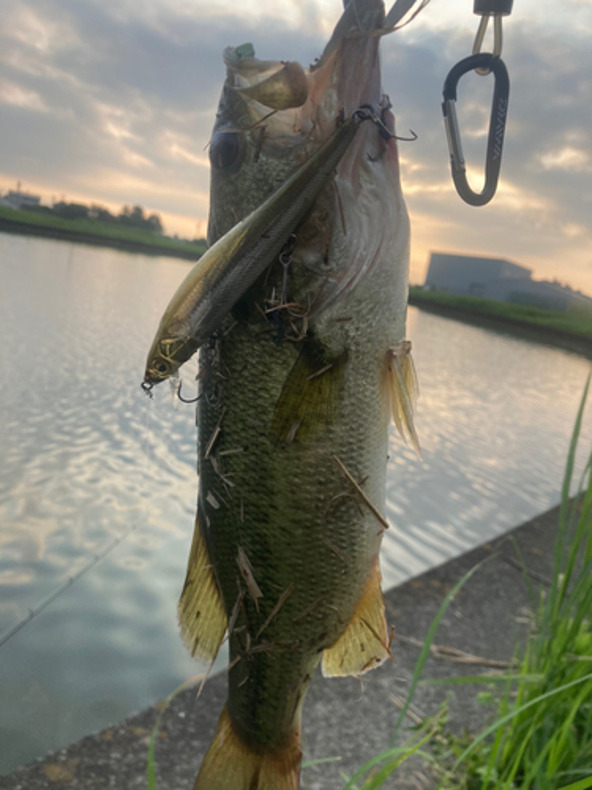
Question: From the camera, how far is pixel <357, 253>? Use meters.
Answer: 0.305 m

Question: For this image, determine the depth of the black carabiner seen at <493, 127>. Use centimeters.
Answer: 28.9 cm

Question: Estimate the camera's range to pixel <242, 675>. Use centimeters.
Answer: 33.4 cm

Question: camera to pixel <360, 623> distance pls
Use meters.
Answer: 0.334 m

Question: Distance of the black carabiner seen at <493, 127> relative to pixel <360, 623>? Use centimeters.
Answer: 21.4 cm

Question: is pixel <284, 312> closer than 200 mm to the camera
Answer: nope

